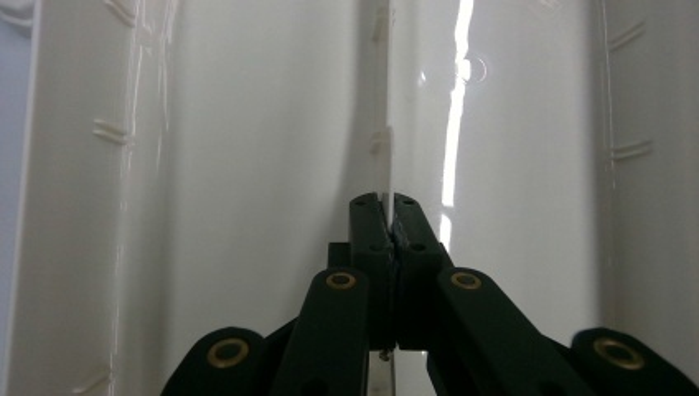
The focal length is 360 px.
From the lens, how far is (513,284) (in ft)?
0.575

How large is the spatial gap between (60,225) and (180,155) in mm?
62

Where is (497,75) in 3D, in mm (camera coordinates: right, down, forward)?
(75, -63, 181)

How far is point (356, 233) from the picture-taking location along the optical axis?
0.092 m

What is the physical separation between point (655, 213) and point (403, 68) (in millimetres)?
135

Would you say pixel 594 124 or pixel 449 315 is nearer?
pixel 449 315

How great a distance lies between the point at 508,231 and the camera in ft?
0.581

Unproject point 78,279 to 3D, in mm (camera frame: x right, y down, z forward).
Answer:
(-97, 29, 127)

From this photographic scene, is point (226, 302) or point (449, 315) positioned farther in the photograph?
point (226, 302)

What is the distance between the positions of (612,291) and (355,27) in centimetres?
18.4

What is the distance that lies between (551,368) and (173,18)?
0.198 meters

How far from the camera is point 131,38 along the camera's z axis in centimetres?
16.3

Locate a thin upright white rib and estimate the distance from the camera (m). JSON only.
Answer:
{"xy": [379, 124], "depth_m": 0.170}

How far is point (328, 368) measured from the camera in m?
0.053

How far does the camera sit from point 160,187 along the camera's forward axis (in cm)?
16.6

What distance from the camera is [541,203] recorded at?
180mm

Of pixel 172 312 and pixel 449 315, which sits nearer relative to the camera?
pixel 449 315

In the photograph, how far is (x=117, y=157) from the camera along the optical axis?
156mm
